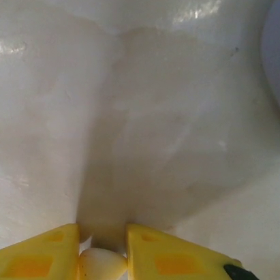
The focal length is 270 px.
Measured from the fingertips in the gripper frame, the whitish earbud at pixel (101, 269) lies 1 mm left, 4 mm down and 10 mm back.
